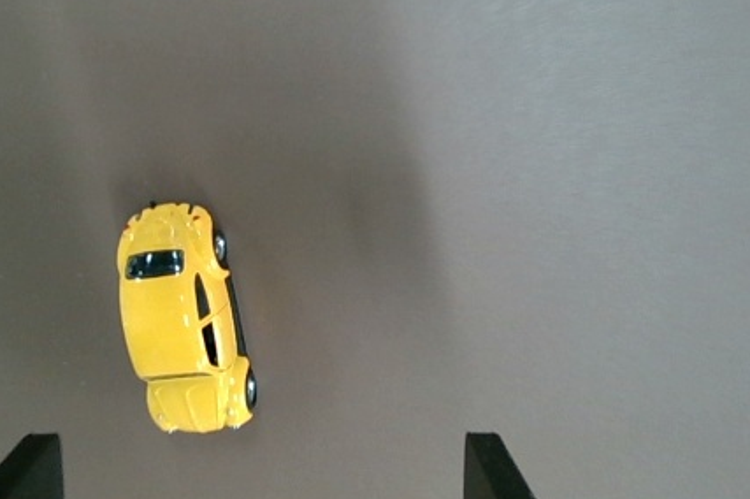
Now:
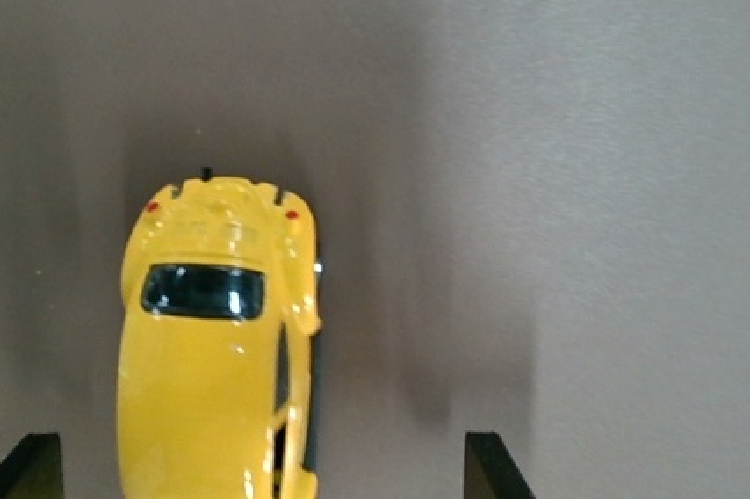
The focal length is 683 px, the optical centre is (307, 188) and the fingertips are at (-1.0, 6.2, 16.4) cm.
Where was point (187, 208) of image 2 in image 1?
[144, 223]
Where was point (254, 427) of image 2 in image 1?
[190, 325]
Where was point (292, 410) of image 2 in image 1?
[215, 317]
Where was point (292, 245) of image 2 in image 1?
[199, 233]
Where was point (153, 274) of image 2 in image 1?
[131, 260]
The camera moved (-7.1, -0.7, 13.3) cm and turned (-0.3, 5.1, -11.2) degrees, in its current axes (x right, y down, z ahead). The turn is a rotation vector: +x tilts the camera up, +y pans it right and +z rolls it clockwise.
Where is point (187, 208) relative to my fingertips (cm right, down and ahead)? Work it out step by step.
Same point in image 1: (144, 223)
Lens distortion: small
Corrected for the turn = (144, 223) rotated by (0.3, -5.1, 11.2) degrees = (75, 181)
Disparity in x = 75 − 187 = -112 px
Pixels from centre = 75 − 307 = -232 px
Depth = (focal length × move right − pixels from centre × move ahead) / disparity = (683 × (-7.1) − (-232) × 13.3) / (-112) = (-4849.3 − (-3085.6)) / (-112) = -1763.7 / (-112) = 15.7 cm
Right of the camera = (x − centre x) × depth / focal length = (187 − 307) × 15.7 / 683 = -2.8 cm
Down from the camera = (y − centre y) × depth / focal length = (208 − 188) × 15.7 / 683 = 0.5 cm
Offset = (right, down, depth) − fingertips = (-2.8, 0.5, 15.7) − (-1.0, 6.2, 16.4) = (-1.8, -5.7, -0.7) cm
Between the fingers? no
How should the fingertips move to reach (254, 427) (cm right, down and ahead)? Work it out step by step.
Same point in image 1: (190, 325)
Lens distortion: small
Corrected for the turn = (190, 325) rotated by (0.3, -5.1, 11.2) degrees = (102, 292)
Disparity in x = 102 − 254 = -152 px
Pixels from centre = 102 − 307 = -205 px
Depth = (focal length × move right − pixels from centre × move ahead) / disparity = (683 × (-7.1) − (-205) × 13.3) / (-152) = (-4849.3 − (-2726.5)) / (-152) = -2122.8 / (-152) = 14.0 cm
Right of the camera = (x − centre x) × depth / focal length = (254 − 307) × 14.0 / 683 = -1.1 cm
Down from the camera = (y − centre y) × depth / focal length = (427 − 188) × 14.0 / 683 = 4.9 cm
Offset = (right, down, depth) − fingertips = (-1.1, 4.9, 14.0) − (-1.0, 6.2, 16.4) = (-0.1, -1.3, -2.4) cm
Between the fingers? maybe
